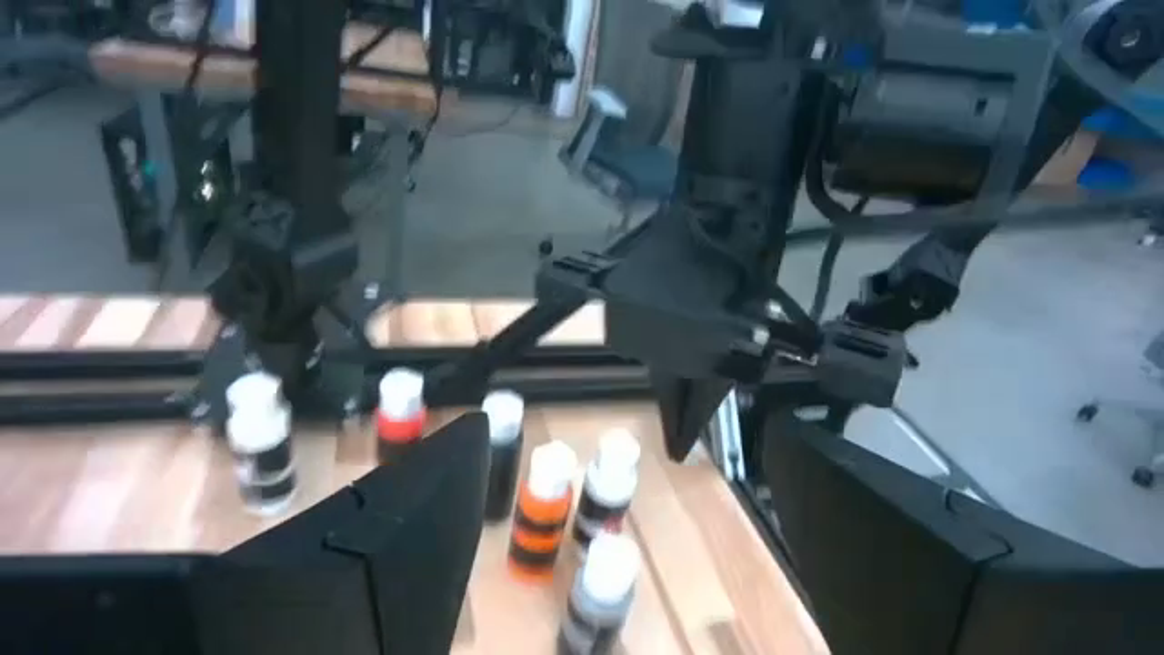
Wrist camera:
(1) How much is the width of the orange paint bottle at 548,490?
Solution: 3.3 cm
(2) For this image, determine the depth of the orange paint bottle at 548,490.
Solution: 35.4 cm
